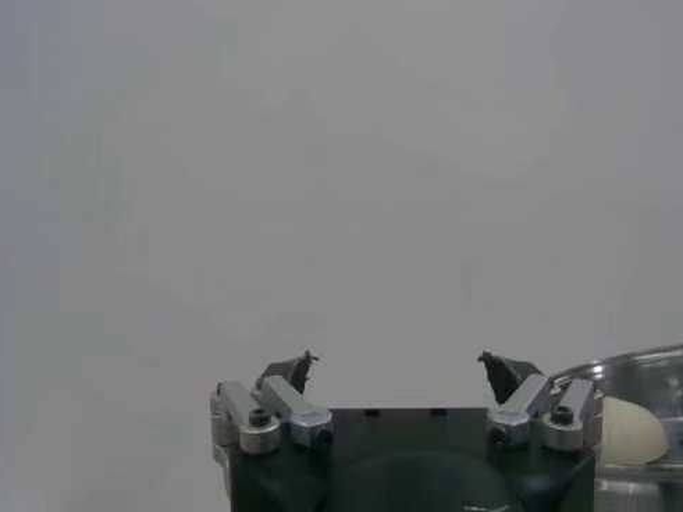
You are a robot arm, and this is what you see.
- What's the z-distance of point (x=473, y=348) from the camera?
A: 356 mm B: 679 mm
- B: 679 mm
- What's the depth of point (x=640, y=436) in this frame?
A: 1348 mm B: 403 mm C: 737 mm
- B: 403 mm
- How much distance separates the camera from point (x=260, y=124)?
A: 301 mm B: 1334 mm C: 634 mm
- C: 634 mm
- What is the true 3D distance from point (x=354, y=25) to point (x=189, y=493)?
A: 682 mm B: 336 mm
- A: 682 mm
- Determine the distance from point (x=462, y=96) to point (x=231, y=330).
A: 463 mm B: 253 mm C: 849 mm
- A: 463 mm
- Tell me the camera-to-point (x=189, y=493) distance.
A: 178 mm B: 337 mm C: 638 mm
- C: 638 mm
